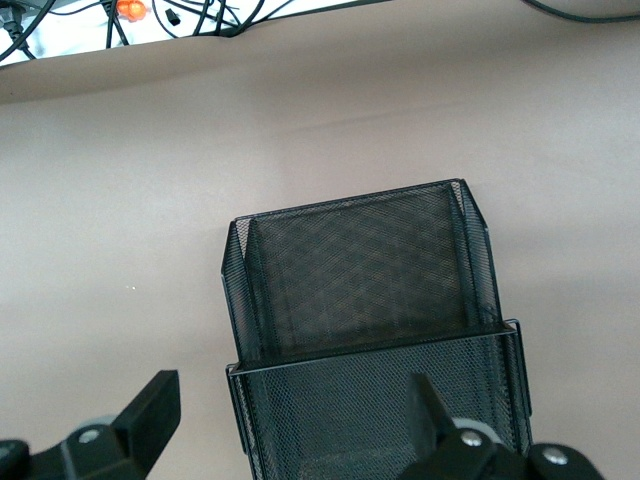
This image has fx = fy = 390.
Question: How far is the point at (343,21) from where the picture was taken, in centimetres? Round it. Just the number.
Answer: 45

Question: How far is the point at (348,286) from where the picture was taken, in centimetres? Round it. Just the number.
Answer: 47

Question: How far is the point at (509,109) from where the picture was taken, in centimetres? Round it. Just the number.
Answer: 44

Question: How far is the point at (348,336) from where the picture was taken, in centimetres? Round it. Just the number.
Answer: 48

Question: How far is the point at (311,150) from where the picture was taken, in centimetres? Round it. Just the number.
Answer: 47

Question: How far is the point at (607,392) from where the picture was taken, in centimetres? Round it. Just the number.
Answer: 46

